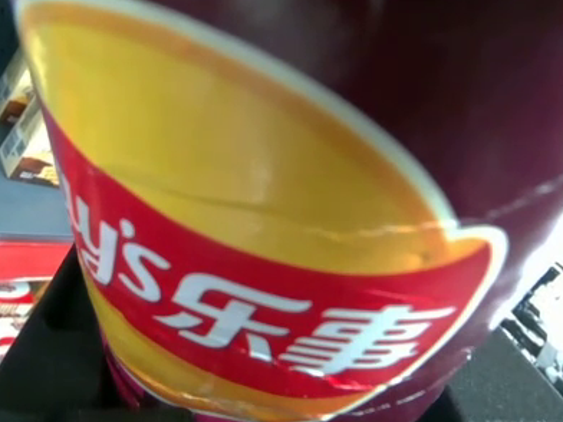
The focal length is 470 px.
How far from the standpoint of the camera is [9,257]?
383 mm

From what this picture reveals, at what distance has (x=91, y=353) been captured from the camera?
0.077 m

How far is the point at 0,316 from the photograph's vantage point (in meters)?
0.588

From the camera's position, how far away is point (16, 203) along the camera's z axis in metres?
0.413

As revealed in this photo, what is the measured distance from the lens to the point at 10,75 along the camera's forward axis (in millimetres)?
456

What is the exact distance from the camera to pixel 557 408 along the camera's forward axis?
8.2 centimetres

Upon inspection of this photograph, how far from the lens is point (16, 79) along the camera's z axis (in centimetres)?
45.1

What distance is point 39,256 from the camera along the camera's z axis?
0.407m

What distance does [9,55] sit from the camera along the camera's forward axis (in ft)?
1.681
